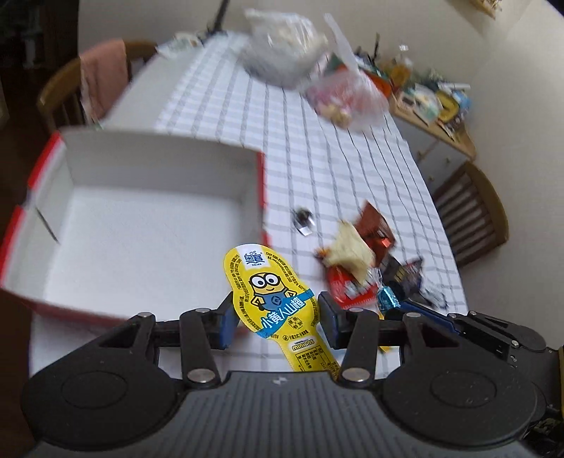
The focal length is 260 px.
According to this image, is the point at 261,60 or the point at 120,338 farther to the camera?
the point at 261,60

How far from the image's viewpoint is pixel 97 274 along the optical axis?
268 mm

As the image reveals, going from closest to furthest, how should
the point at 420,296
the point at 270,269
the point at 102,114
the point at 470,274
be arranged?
the point at 270,269 < the point at 420,296 < the point at 102,114 < the point at 470,274

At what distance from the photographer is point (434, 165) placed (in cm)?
102.4

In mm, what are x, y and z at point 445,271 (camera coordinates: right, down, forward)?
(370, 81, 497)

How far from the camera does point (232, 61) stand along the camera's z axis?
647mm

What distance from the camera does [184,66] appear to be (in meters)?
0.563

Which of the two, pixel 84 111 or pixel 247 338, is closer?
pixel 247 338

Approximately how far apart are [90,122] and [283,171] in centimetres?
61.6

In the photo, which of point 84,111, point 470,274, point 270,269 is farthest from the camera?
point 470,274

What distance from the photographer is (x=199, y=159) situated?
0.319 meters

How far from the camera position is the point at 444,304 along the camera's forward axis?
1.298ft

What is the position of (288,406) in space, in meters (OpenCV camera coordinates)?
(0.002, 0.039, 0.051)

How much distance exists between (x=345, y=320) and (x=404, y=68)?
1.031 metres

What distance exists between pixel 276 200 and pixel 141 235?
0.218 meters

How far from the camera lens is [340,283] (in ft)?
1.190

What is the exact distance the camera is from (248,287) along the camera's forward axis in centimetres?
13.9

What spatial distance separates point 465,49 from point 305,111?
101.8 centimetres

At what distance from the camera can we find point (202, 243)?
0.345 meters

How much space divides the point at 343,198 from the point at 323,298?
0.384 meters

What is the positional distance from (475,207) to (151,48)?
56.15 inches

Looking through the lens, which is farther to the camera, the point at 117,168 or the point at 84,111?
the point at 84,111

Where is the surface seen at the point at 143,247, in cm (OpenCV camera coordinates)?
(-17.6, 1.7, 31.0)
